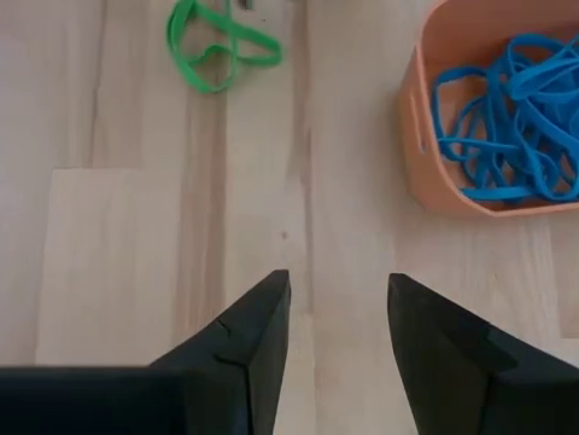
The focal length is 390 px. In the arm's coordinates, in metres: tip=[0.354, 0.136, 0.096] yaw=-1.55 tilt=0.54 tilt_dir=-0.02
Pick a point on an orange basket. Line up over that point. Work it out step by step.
Orange basket: at (471, 25)
Going straight down, the gripper lands at: (321, 287)
Error right in the picture ≈ 0.074 m
Error up in the picture ≈ 0.129 m
Picture right, in the arm's axes = (cos(yaw), sin(yaw)) = (cos(-1.55), sin(-1.55)) = (0.021, -1.000)
Picture up, in the arm's axes = (-sin(yaw), cos(yaw)) = (1.000, 0.021)
Move = error right × picture right + error up × picture up = 0.074 × (0.021, -1.000) + 0.129 × (1.000, 0.021) = (0.131, -0.071) m
Target = tip + move = (0.354, 0.136) + (0.131, -0.071) = (0.485, 0.065) m
Length of the move = √(0.131² + (-0.071)²) = 0.149 m
Lined up already (within 0.02 m)? 0.149 ≥ 0.02, so no
